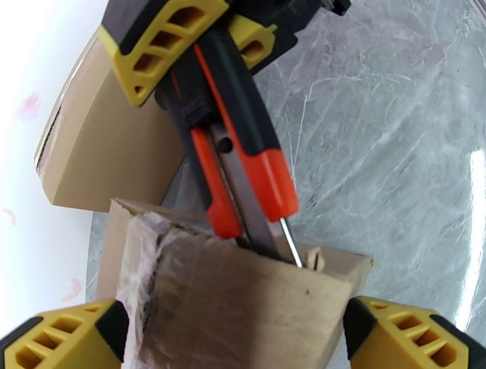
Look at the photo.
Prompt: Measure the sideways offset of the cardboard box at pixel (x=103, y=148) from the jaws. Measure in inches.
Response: Left 5.6 inches

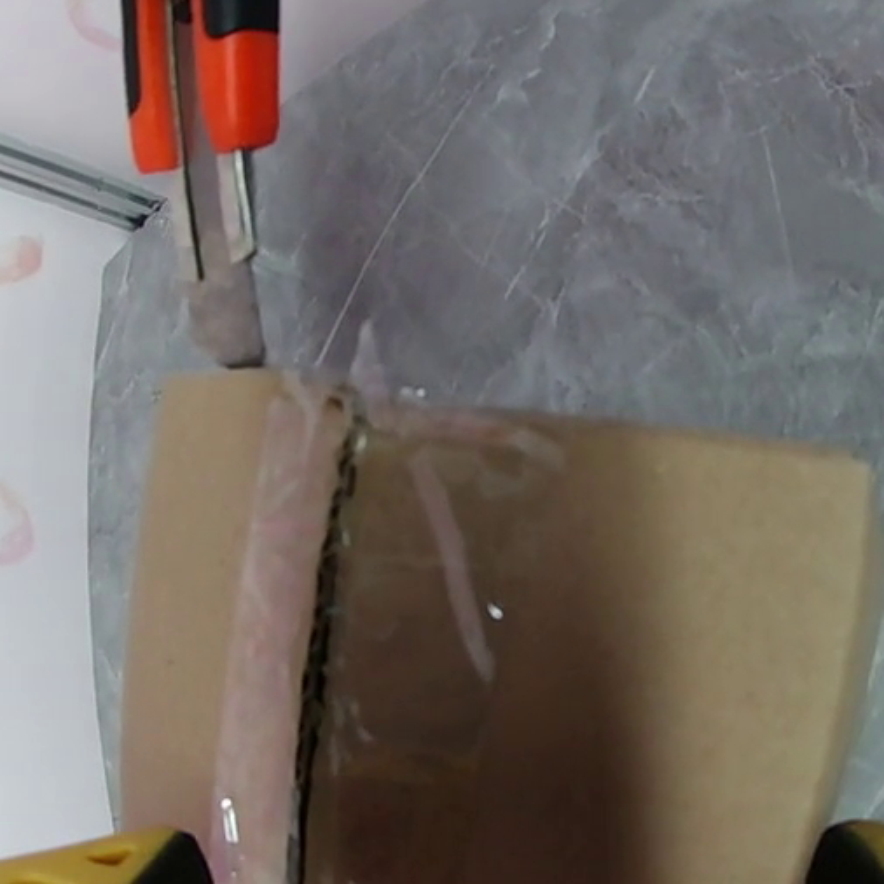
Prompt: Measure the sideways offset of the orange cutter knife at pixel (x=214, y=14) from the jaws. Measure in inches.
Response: Left 1.9 inches

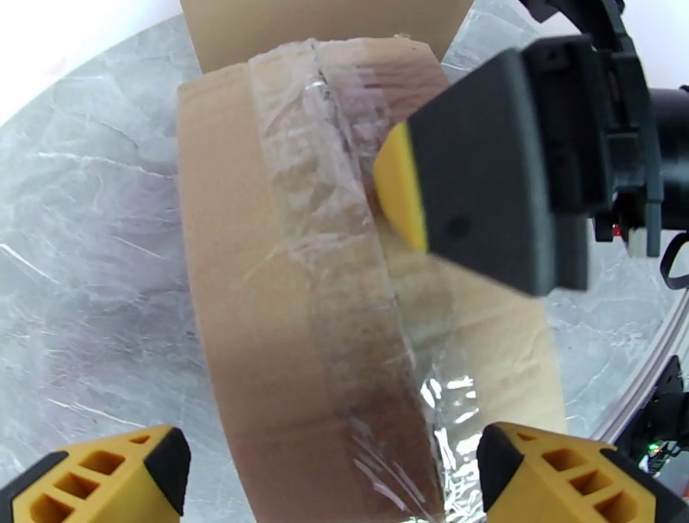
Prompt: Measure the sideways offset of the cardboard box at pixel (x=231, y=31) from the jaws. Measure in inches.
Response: Left 3.4 inches

